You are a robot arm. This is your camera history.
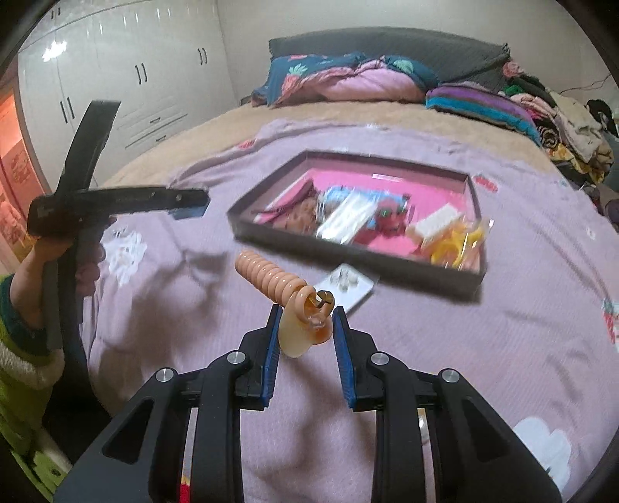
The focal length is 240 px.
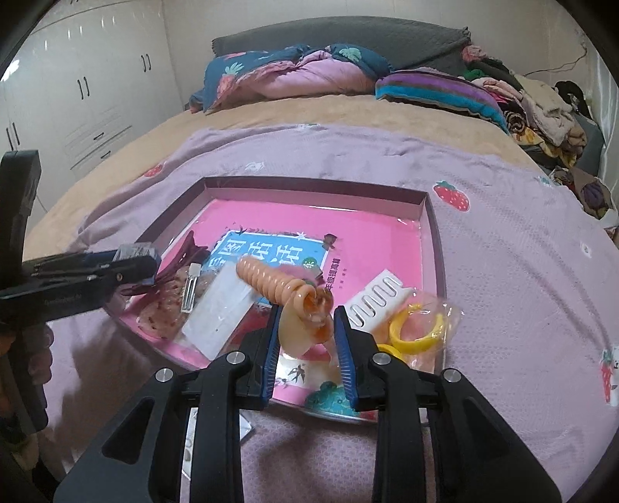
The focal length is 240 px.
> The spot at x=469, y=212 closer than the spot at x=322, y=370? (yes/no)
No.
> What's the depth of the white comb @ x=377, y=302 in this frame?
14.6 centimeters.
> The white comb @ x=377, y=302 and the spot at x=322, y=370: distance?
6.2 centimeters.
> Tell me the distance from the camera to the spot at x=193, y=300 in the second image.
17.4 centimeters.
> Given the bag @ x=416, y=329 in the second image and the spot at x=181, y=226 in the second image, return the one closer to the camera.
The bag @ x=416, y=329 in the second image.
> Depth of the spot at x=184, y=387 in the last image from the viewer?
6.3 centimeters.
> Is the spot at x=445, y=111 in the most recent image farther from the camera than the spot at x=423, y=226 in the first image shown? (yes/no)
Yes.
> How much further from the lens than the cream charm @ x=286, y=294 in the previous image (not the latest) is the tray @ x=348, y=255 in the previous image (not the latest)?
11.3 centimeters.
